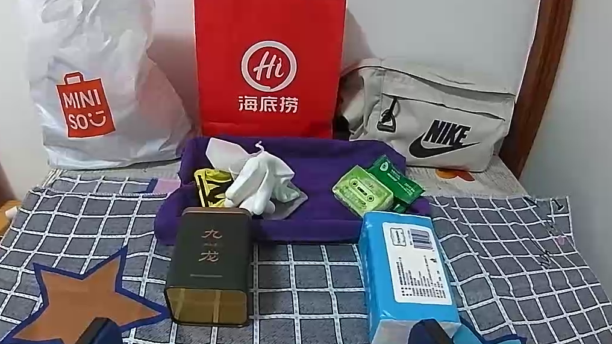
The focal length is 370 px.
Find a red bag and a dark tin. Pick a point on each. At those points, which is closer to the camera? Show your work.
Red bag: at (268, 61), depth: about 53.4 cm
Dark tin: at (211, 265), depth: about 35.3 cm
Compare the depths: 35.3 < 53.4
Answer: dark tin
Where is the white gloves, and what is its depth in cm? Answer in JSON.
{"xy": [262, 181], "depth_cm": 44.8}
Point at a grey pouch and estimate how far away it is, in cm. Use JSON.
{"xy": [431, 118], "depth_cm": 57.7}
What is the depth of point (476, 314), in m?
0.387
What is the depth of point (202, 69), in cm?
54.6
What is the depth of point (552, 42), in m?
0.560
